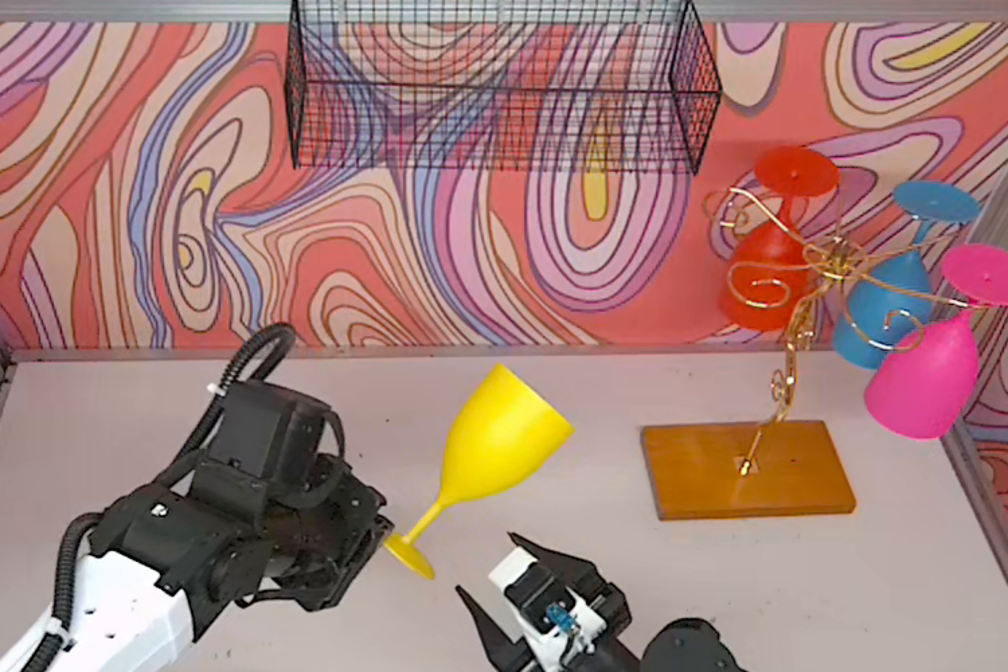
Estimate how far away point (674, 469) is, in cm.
111.2
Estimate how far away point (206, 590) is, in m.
0.55
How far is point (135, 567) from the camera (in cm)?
52.7
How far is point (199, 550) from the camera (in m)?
0.54
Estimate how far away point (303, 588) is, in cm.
71.8
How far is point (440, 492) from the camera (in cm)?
79.0
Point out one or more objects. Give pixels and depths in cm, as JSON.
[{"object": "orange wooden rack base", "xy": [756, 468], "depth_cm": 110.3}, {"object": "magenta wine glass", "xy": [903, 397], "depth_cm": 93.5}]
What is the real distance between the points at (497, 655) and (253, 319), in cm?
69.7
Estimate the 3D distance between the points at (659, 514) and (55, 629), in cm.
74.6
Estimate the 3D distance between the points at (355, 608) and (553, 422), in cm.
20.6
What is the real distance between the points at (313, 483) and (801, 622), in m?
0.56
